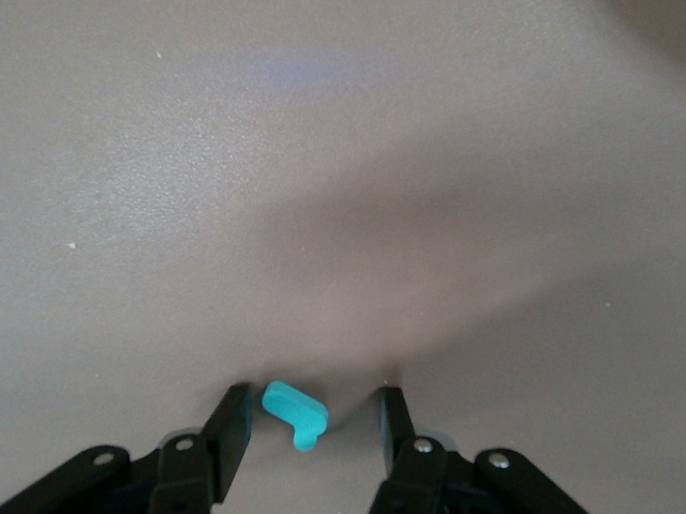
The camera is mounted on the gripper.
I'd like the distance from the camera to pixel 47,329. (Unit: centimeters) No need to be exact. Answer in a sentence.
The camera is 15 cm from pixel 47,329.
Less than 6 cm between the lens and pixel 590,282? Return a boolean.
False
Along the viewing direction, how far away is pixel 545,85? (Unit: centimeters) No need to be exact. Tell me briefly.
About 13 cm.
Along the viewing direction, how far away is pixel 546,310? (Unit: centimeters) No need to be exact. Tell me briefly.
15 cm, roughly.
